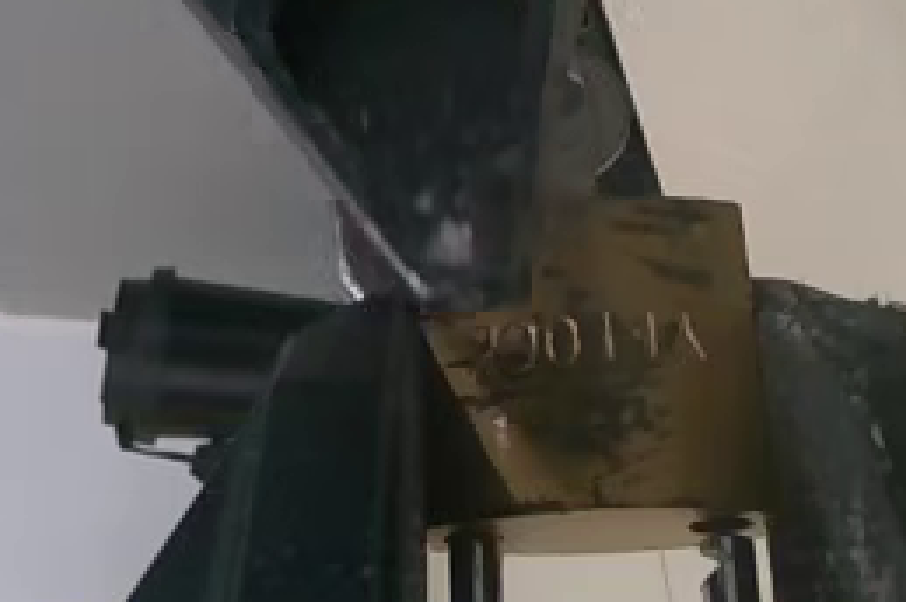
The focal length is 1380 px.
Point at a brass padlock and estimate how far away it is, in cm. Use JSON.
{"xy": [610, 393], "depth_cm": 9.0}
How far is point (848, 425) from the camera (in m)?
0.076
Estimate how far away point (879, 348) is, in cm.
8.0
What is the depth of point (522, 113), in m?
0.077
